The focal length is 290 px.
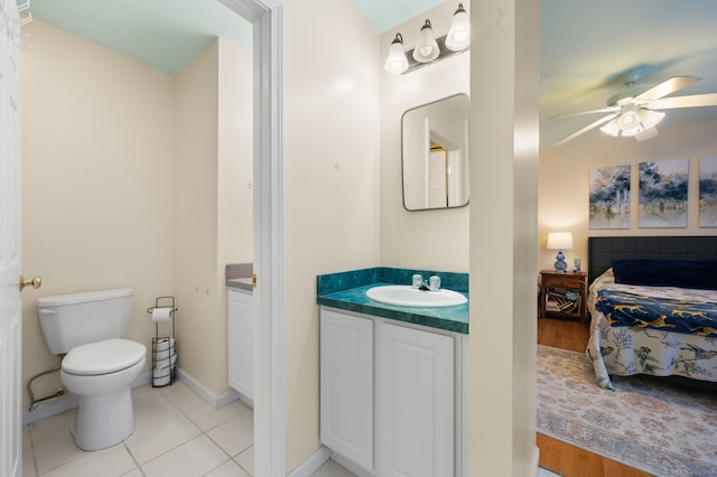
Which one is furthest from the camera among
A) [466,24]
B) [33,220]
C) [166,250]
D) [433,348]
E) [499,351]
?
[166,250]

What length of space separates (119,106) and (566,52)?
339 centimetres

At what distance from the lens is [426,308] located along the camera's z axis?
1.19m

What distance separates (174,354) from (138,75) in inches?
85.8

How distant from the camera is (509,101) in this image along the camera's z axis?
80 centimetres

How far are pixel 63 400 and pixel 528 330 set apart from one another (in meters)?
2.77

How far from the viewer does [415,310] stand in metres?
1.15

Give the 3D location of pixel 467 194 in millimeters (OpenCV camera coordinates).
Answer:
(581, -235, 1538)

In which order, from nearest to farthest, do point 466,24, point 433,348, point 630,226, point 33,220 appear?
point 433,348 < point 466,24 < point 33,220 < point 630,226

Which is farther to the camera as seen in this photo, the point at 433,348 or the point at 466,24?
the point at 466,24

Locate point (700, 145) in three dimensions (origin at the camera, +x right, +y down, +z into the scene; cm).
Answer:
(405, -111, 342)

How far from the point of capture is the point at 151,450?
1.54 metres

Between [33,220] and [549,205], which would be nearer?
[33,220]

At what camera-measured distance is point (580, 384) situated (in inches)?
89.6

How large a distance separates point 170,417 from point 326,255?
1.50 meters

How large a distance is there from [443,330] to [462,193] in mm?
817

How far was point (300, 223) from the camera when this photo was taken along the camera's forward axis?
1363 millimetres

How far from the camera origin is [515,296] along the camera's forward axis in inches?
33.7

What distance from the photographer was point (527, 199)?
1044mm

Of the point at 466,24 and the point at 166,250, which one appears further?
the point at 166,250

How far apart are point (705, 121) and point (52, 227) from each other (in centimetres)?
639

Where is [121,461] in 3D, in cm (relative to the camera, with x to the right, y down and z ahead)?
(-120, 113, 147)

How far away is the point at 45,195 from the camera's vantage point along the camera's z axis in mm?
1862
